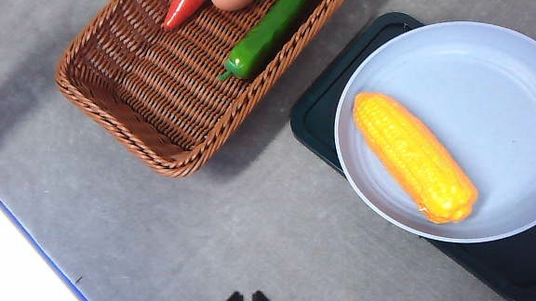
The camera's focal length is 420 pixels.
Operator: Does moving the corn a short way to the right in the image take it farther from the green pepper at pixel [253, 50]?
Robot: Yes.
Operator: Placing cropped thumbnails of the green pepper at pixel [253, 50] and the corn side by side in their original left-to-right order, which would be at the right end, the corn or the green pepper at pixel [253, 50]?
Robot: The corn.
Operator: Would you need to subtract from the plate at pixel [462, 74]'s x-coordinate to reach the centre's x?
Robot: Yes.
